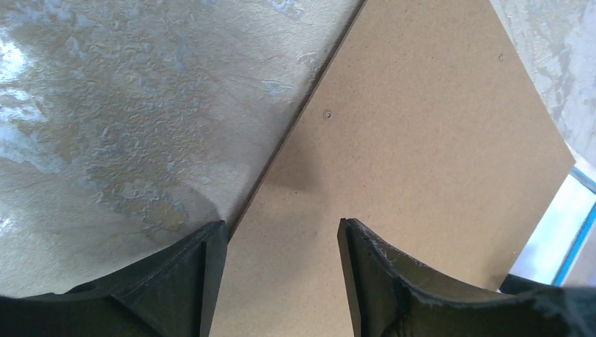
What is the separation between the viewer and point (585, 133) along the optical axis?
38.9 centimetres

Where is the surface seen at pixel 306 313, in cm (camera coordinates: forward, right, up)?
(19.4, 0.6, -9.0)

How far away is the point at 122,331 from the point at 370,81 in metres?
0.15

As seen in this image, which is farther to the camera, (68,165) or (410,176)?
(410,176)

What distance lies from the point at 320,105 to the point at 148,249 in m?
0.10

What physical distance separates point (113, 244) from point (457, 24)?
22.0 centimetres

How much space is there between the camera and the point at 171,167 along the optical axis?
0.13 meters

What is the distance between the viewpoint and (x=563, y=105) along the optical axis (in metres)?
0.33

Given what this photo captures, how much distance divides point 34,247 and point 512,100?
31.1cm

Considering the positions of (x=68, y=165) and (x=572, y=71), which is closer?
(x=68, y=165)

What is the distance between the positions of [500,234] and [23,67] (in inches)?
13.95

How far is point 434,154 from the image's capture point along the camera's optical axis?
0.704 feet

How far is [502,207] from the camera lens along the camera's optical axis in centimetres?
28.6

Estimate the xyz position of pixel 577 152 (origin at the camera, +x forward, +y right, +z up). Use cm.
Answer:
(39.5, 35.6, 2.1)

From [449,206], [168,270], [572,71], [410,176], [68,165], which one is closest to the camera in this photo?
[168,270]

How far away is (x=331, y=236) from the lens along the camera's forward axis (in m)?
0.19

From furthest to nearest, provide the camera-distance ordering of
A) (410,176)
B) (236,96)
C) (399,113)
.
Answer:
1. (410,176)
2. (399,113)
3. (236,96)

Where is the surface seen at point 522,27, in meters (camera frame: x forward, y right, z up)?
(0.236, 0.170, 0.107)

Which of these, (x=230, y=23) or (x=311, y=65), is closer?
(x=230, y=23)

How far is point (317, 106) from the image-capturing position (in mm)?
156

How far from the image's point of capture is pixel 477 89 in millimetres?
221

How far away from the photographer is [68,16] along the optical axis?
0.10m

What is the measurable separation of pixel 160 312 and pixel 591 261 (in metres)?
0.89
